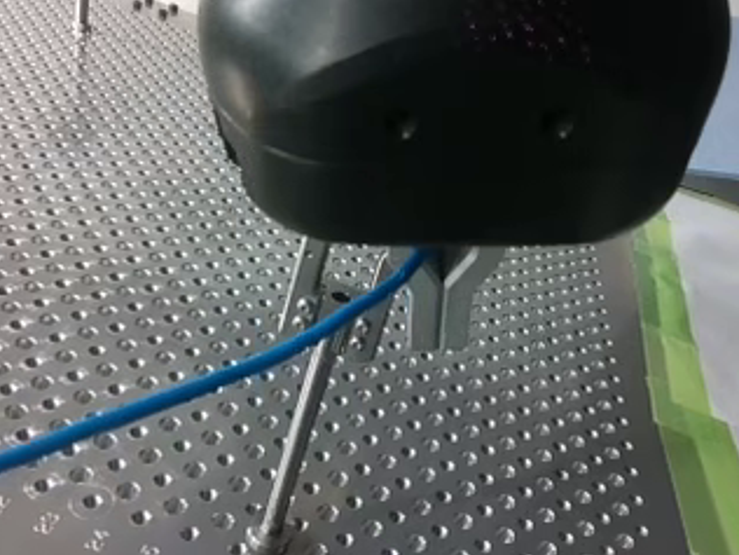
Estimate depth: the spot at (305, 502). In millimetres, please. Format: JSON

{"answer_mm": 306}

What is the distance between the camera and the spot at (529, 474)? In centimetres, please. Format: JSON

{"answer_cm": 35.6}

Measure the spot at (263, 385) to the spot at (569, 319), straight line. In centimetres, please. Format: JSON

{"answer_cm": 23.7}

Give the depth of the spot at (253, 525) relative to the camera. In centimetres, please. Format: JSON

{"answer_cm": 28.6}

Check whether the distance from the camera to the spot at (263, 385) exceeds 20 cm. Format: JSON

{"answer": true}

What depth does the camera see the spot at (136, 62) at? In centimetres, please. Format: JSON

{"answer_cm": 66.9}

